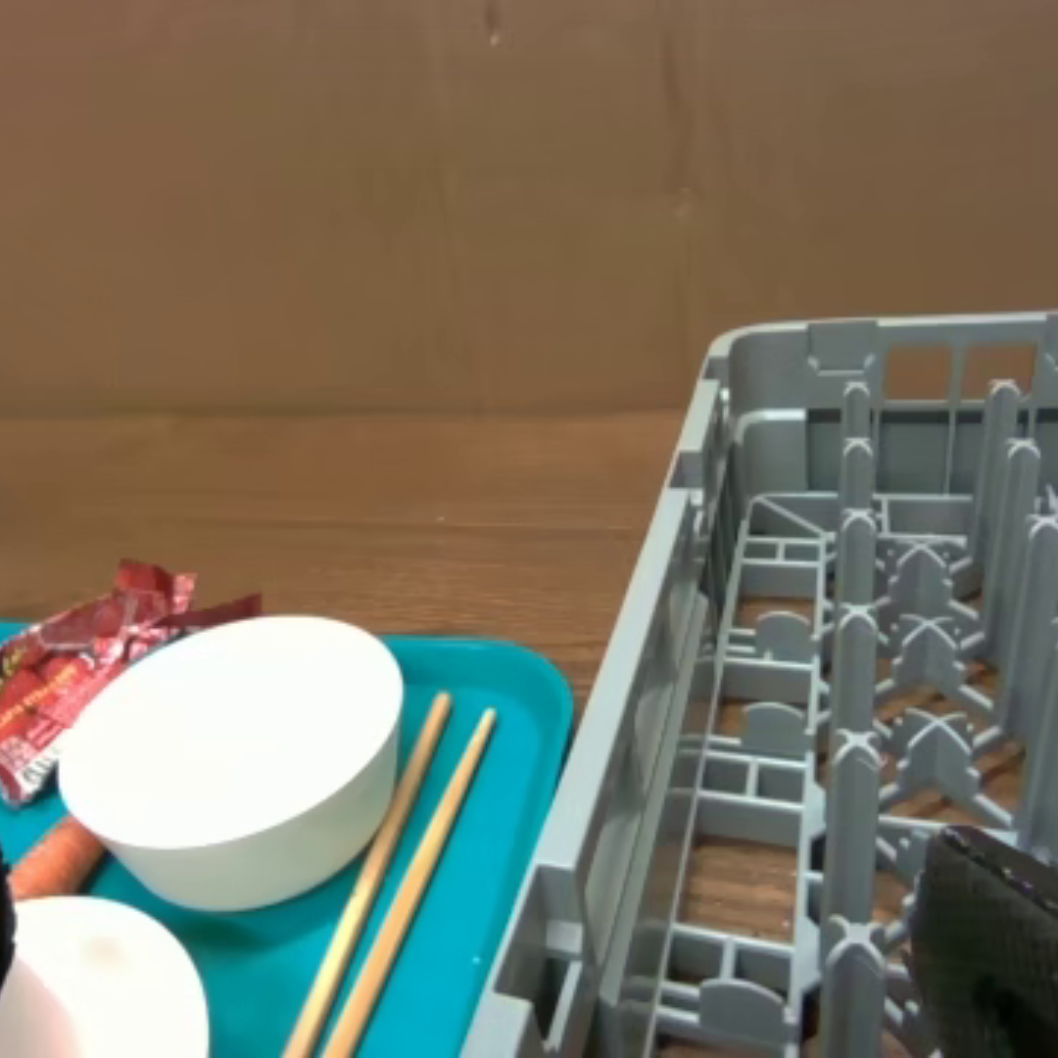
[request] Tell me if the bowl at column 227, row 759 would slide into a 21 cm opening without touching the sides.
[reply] Yes.
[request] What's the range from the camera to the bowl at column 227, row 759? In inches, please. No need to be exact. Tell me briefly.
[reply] From the lens, the bowl at column 227, row 759 is about 13 in away.
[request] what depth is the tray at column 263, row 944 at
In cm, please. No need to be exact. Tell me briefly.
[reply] The distance from the camera to the tray at column 263, row 944 is 30 cm.
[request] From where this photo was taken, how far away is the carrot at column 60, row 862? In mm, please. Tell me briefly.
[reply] The distance between the lens and the carrot at column 60, row 862 is 323 mm.
